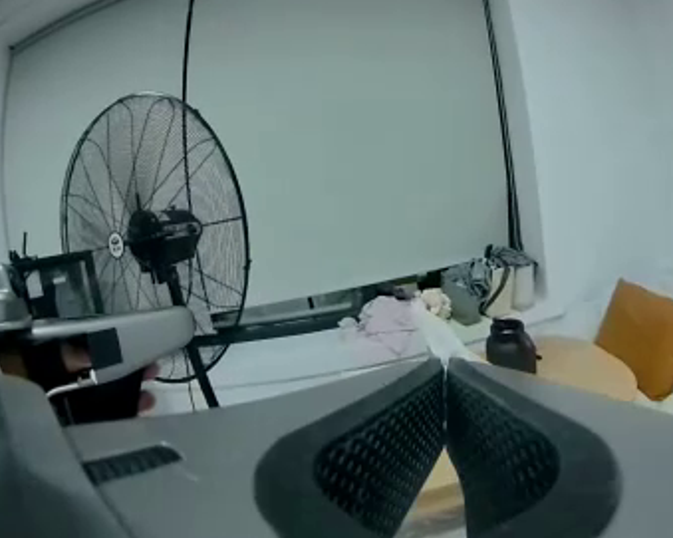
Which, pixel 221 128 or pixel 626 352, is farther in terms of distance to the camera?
pixel 221 128

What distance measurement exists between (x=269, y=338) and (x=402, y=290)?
2.671ft

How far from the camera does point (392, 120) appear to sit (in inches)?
54.88

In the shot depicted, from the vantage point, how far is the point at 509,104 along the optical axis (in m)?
1.246

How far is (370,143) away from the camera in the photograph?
142.7 cm

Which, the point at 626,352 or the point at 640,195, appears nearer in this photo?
the point at 626,352

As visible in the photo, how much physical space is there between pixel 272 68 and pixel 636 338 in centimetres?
205.2

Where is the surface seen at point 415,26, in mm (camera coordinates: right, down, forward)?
(328, -1293, 1270)

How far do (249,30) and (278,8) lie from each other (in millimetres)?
192

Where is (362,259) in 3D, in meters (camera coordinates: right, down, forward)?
(0.128, -0.049, 1.550)

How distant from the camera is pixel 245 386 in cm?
150.9

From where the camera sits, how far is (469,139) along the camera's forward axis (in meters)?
1.384

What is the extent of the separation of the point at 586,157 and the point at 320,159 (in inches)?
54.54

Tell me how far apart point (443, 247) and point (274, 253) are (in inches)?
34.06

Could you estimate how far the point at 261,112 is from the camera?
1.428 metres

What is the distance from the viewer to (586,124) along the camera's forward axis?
1.052 metres

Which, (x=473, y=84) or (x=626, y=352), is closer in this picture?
(x=626, y=352)

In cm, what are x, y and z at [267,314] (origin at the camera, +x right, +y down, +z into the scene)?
(-41.9, 27.3, 191.1)

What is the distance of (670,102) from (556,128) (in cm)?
85.3

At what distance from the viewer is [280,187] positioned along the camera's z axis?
4.907ft

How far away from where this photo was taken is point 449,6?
1.220 m
